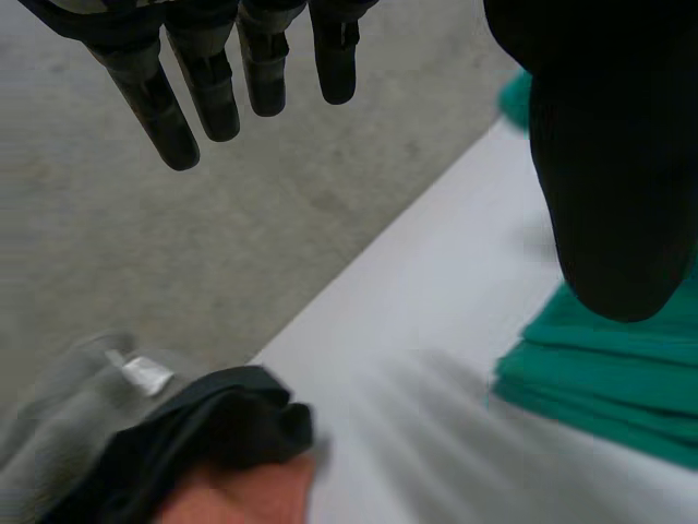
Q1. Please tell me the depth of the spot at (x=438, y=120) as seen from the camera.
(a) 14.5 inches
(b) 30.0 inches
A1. b

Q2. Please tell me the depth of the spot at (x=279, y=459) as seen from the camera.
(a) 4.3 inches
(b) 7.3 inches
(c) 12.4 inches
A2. c

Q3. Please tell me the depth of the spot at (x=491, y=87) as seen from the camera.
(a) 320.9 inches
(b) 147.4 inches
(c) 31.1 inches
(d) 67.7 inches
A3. c

